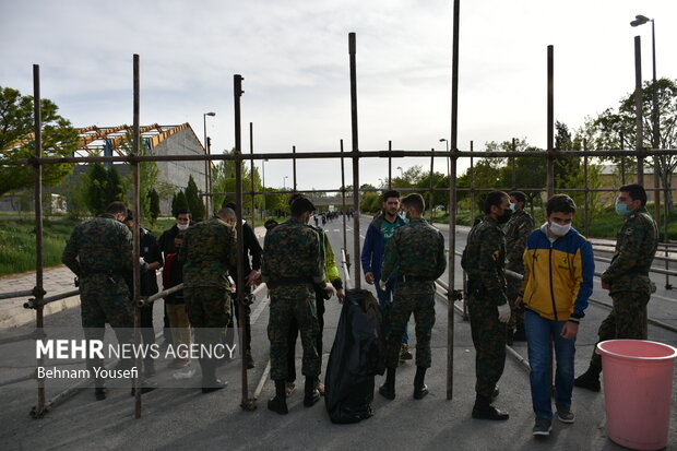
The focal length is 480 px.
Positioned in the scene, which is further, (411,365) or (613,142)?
(613,142)

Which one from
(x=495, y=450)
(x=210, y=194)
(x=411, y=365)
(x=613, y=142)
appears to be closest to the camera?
(x=495, y=450)

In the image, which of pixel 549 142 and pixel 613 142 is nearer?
pixel 549 142

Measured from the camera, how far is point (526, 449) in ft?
11.1

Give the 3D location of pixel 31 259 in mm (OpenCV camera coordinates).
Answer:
(-9053, 997, 14023)

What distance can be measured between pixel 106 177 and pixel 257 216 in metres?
38.0

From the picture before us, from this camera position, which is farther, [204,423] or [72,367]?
[72,367]

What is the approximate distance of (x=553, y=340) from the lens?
3.85 m

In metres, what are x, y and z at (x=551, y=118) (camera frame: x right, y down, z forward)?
(1.86, -0.93, 4.14)

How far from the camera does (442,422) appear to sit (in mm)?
3830

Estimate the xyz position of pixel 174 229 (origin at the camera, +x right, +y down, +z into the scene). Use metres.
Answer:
(-2.00, 0.05, 5.81)

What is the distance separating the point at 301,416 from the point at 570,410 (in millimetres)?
2224

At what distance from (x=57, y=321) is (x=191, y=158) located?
5779 mm

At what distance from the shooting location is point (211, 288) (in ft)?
15.2

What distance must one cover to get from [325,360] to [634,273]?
327 cm

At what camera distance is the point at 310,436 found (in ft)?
11.9

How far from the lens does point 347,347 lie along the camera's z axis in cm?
392

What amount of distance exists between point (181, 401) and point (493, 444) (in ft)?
8.95

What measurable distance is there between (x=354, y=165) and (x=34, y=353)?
4932 millimetres

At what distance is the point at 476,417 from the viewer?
3.90 meters

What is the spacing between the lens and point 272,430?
372 centimetres

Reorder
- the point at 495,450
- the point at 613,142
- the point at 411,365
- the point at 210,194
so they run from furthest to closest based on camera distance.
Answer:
the point at 613,142 → the point at 210,194 → the point at 411,365 → the point at 495,450

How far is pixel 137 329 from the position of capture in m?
4.12
